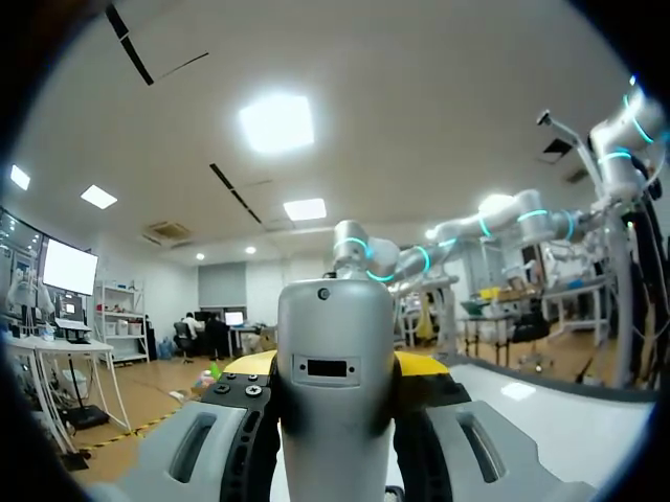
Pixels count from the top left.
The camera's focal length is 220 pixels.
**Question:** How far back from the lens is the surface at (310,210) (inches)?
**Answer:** ~137.5 inches

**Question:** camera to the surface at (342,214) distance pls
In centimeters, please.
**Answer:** ~380.7 centimeters

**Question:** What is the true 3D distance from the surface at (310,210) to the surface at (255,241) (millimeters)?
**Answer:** ~1504 millimeters

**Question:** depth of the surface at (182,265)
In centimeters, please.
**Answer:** ~452.8 centimeters

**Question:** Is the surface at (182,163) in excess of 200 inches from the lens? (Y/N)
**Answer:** N

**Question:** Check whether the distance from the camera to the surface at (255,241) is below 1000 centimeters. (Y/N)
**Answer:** Y

